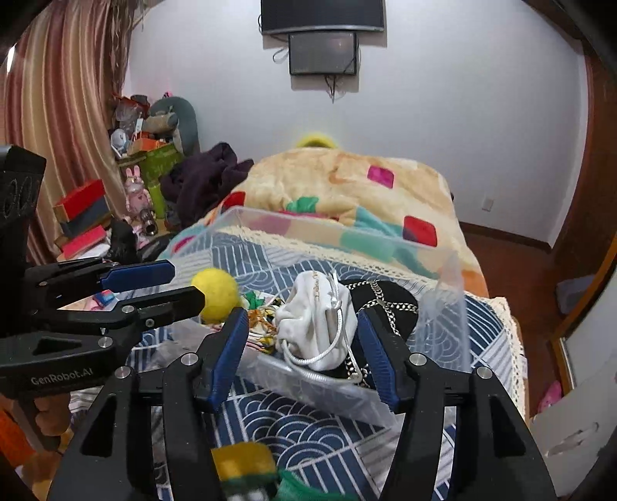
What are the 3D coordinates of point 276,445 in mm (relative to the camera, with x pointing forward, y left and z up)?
(137, 19, -143)

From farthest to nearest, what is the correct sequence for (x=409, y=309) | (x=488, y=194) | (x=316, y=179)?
1. (x=488, y=194)
2. (x=316, y=179)
3. (x=409, y=309)

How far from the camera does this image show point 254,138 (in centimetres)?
147.6

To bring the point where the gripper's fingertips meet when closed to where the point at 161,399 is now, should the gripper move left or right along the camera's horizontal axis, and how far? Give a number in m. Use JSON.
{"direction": "left", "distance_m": 0.049}

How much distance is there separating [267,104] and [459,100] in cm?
123.0

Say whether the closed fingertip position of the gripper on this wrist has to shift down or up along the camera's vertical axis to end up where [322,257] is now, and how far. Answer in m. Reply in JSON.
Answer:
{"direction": "up", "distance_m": 0.035}

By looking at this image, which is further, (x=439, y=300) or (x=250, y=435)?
(x=439, y=300)

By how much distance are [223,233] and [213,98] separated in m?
1.60

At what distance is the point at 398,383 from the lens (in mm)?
67

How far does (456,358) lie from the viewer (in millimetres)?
121

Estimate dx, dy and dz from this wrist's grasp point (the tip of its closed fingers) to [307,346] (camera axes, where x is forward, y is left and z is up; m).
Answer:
(0.008, -0.002, -0.018)

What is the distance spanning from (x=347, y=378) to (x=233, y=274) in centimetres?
18.8

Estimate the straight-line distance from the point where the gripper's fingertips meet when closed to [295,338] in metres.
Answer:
0.02

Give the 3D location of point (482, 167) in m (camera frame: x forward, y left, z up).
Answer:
(1.172, -1.207, 0.591)

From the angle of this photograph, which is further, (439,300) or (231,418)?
(439,300)

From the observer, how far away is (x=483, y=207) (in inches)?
52.45

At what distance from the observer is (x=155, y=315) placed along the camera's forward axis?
101mm

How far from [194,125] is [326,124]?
940 mm

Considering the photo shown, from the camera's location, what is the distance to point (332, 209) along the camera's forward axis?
1.828ft

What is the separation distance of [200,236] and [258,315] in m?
0.10

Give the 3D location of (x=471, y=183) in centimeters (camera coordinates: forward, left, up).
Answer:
(126.5, -115.2, 49.7)

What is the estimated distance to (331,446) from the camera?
0.14 metres

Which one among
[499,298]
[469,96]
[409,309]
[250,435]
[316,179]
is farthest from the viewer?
[469,96]

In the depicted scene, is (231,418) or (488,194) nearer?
(231,418)

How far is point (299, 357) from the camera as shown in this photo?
13.6 cm

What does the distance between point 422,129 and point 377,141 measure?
0.30 meters

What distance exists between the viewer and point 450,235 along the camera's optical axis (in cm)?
50.0
